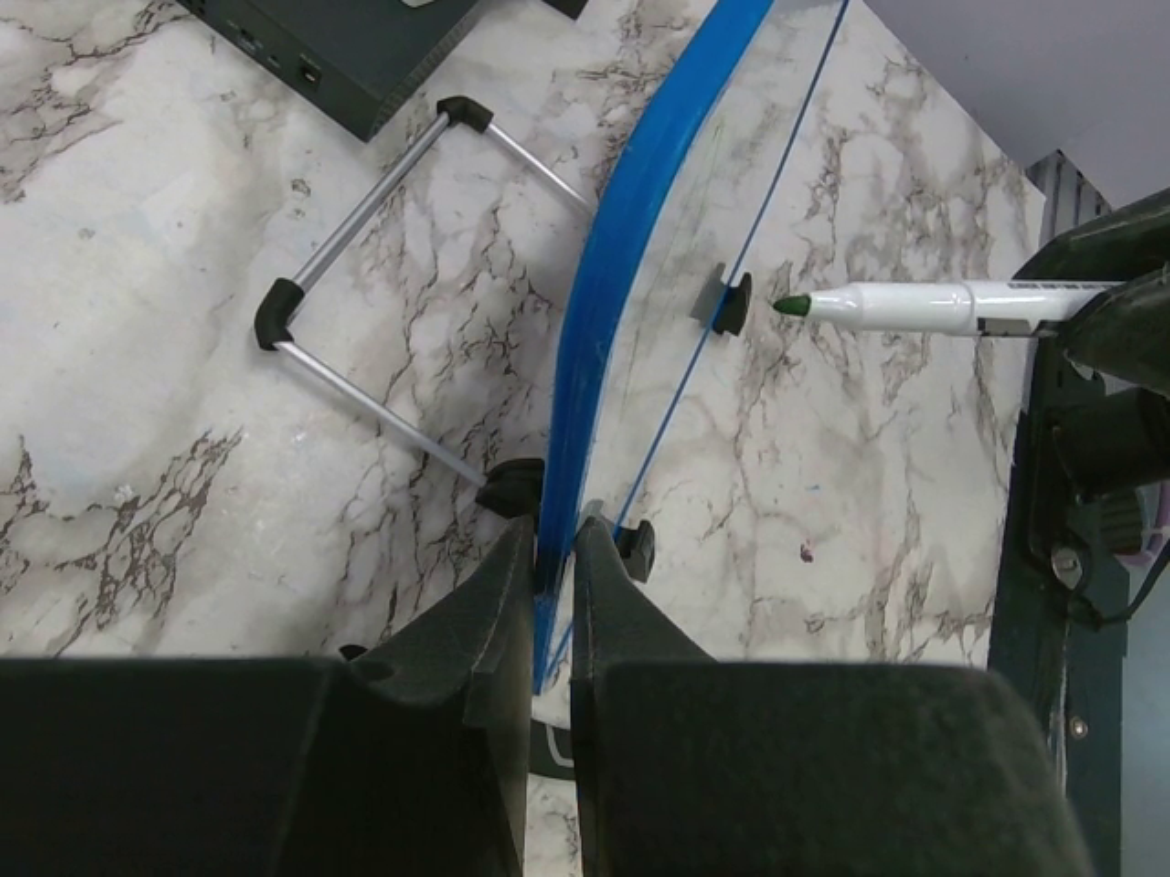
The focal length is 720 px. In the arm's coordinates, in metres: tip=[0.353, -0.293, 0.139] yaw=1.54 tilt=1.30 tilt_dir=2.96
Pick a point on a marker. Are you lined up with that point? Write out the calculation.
Marker: pixel (1021, 309)
Where the gripper would land if lowered vertically: (410, 616)
Offset right in the picture ≈ 0.052 m
Offset up in the picture ≈ 0.029 m
Picture right, in the arm's axes = (cos(yaw), sin(yaw)) = (cos(1.54), sin(1.54)) = (0.031, 1.000)
Picture up, in the arm's axes = (-sin(yaw), cos(yaw)) = (-1.000, 0.031)
Move = offset right * picture right + offset up * picture up = 0.052 * (0.031, 1.000) + 0.029 * (-1.000, 0.031) = (-0.027, 0.053) m
Target = tip + move = (0.353, -0.293) + (-0.027, 0.053) = (0.326, -0.240) m
Distance to move = sqrt((-0.027)^2 + 0.053^2) = 0.059 m
Lined up (within 0.02 m)? 0.059 >= 0.02, so no
